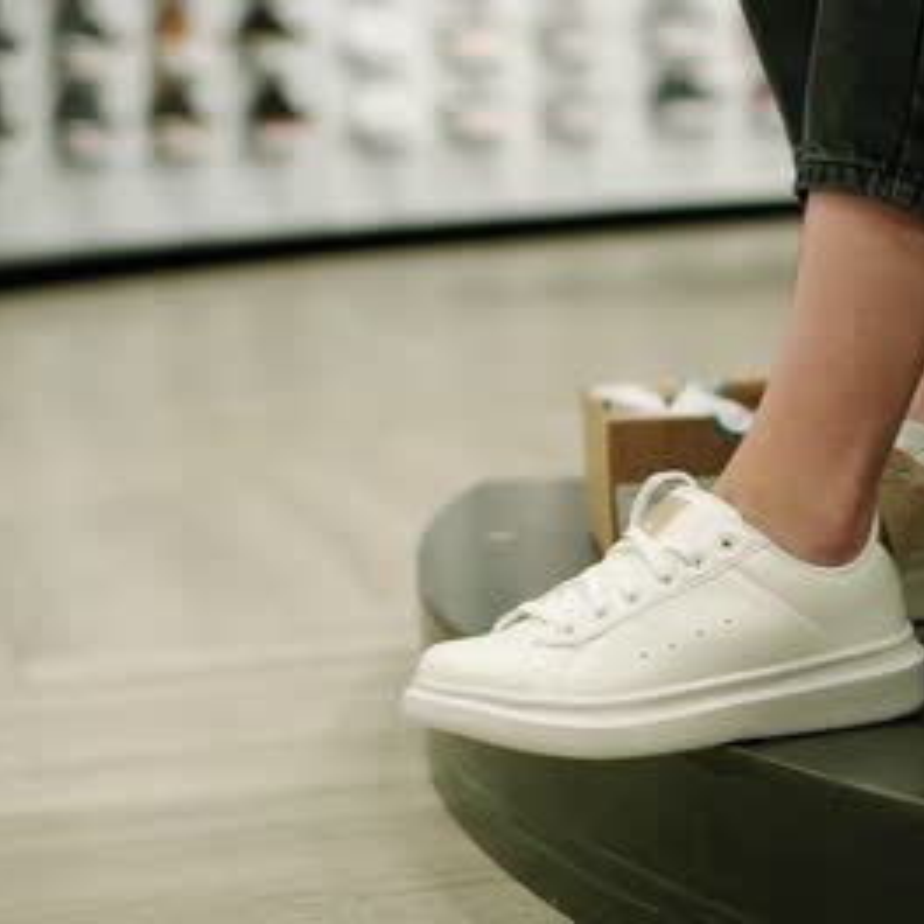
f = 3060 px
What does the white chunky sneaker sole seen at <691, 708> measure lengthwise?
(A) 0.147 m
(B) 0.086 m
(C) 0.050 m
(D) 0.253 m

D

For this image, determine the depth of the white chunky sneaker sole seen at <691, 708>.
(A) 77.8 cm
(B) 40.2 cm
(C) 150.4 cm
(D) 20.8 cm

C

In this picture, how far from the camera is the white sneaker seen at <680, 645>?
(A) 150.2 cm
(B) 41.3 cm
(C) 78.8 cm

A

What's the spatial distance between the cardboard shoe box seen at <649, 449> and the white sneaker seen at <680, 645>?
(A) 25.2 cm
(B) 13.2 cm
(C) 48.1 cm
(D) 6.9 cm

C

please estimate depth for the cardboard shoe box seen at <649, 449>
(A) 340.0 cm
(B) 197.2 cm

B

